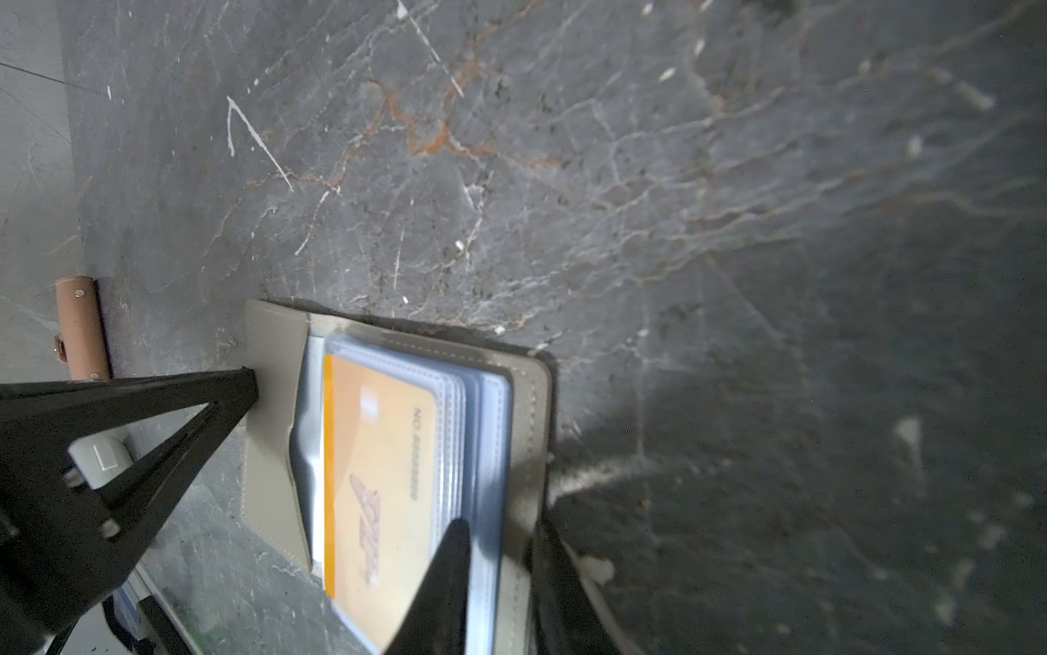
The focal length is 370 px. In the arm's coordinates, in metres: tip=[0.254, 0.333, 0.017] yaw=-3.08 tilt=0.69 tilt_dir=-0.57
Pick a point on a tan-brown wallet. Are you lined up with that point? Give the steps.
Tan-brown wallet: pixel (82, 332)
Going straight down, the gripper lands at: (507, 537)
Gap right in the picture ~ -0.446 m
Gap up in the picture ~ 0.025 m
Picture right, in the arm's axes = (cos(yaw), sin(yaw)) = (cos(-3.08), sin(-3.08)) = (-0.998, -0.062)
Picture up, in the arm's axes = (-sin(yaw), cos(yaw)) = (0.062, -0.998)
Move = gap right * picture right + gap up * picture up = -0.446 * (-0.998, -0.062) + 0.025 * (0.062, -0.998) = (0.447, 0.003) m
New position = tip + move = (0.254, 0.333) + (0.447, 0.003) = (0.701, 0.336) m
Length of the move = sqrt(0.447**2 + 0.003**2) = 0.447 m
Lined up (within 0.02 m)? 0.447 >= 0.02, so no
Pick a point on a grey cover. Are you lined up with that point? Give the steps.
Grey cover: pixel (271, 432)
Going straight down, the gripper lands at: (507, 537)
Gap right in the picture ~ -0.130 m
Gap up in the picture ~ -0.001 m
Picture right, in the arm's axes = (cos(yaw), sin(yaw)) = (cos(-3.08), sin(-3.08)) = (-0.998, -0.062)
Picture up, in the arm's axes = (-sin(yaw), cos(yaw)) = (0.062, -0.998)
Move = gap right * picture right + gap up * picture up = -0.130 * (-0.998, -0.062) + (-0.001) * (0.062, -0.998) = (0.130, 0.009) m
New position = tip + move = (0.254, 0.333) + (0.130, 0.009) = (0.384, 0.342) m
Length of the move = sqrt(0.130**2 + 0.009**2) = 0.130 m
Lined up (within 0.02 m)? 0.130 >= 0.02, so no
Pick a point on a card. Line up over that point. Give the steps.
Card: pixel (385, 453)
Going straight down, the gripper lands at: (507, 537)
Gap right in the picture ~ -0.036 m
Gap up in the picture ~ 0.015 m
Picture right, in the arm's axes = (cos(yaw), sin(yaw)) = (cos(-3.08), sin(-3.08)) = (-0.998, -0.062)
Picture up, in the arm's axes = (-sin(yaw), cos(yaw)) = (0.062, -0.998)
Move = gap right * picture right + gap up * picture up = -0.036 * (-0.998, -0.062) + 0.015 * (0.062, -0.998) = (0.037, -0.013) m
New position = tip + move = (0.254, 0.333) + (0.037, -0.013) = (0.291, 0.320) m
Length of the move = sqrt(0.037**2 + (-0.013)**2) = 0.039 m
Lined up before the move (within 0.02 m)? 0.039 >= 0.02, so no
